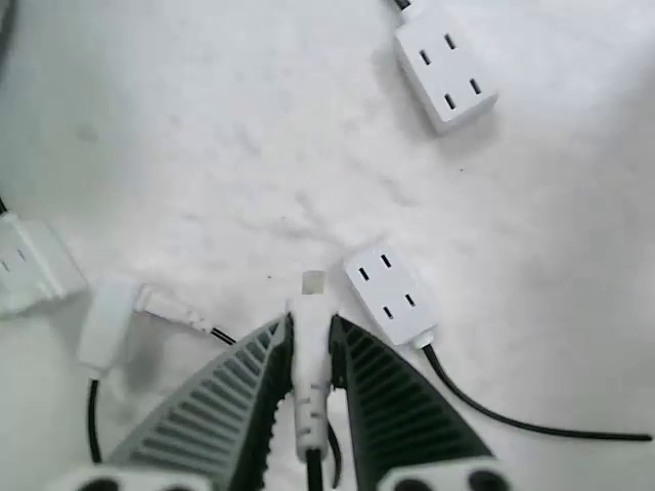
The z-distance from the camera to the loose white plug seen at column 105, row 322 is 0.237 meters.
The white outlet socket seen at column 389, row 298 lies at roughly 0.227 meters from the camera.
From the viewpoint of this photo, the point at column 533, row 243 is 0.222 meters away.
